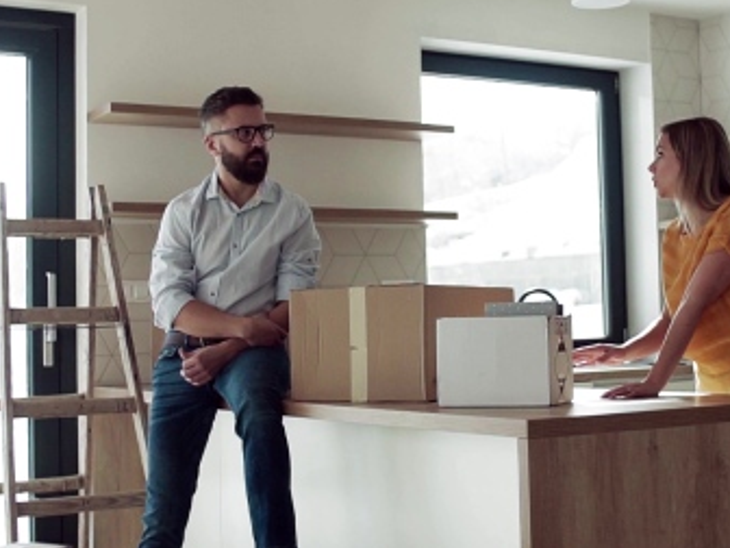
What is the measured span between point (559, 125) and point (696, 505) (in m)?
3.82

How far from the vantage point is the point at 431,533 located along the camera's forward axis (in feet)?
8.79

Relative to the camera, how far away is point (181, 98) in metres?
4.78

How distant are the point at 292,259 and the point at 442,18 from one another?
232 cm

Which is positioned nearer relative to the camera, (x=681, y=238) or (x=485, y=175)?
(x=681, y=238)

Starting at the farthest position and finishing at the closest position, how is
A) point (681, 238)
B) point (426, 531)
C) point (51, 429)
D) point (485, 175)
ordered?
point (485, 175)
point (51, 429)
point (681, 238)
point (426, 531)

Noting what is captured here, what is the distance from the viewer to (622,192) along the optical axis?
630cm

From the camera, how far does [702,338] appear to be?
3.09m

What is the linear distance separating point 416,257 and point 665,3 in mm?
1722

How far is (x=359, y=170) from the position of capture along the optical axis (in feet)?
17.2

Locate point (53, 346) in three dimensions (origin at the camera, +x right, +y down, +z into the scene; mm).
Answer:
(-1043, 244, 4615)

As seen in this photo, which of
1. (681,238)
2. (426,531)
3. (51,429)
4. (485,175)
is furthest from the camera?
(485,175)

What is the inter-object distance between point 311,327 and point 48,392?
1.81 metres

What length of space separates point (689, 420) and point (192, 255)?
56.8 inches

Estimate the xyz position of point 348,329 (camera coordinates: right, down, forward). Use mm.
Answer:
(-36, 124, 3048)

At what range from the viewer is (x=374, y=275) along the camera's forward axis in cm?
522

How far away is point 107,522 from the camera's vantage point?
446cm

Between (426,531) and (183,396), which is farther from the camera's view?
(183,396)

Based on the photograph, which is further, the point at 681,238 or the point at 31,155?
the point at 31,155

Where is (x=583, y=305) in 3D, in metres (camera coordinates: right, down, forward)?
(1.00, 0.15, 6.16)

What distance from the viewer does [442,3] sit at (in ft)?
17.8

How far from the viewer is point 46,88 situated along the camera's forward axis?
15.4 ft

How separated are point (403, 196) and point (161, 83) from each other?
1.10 meters
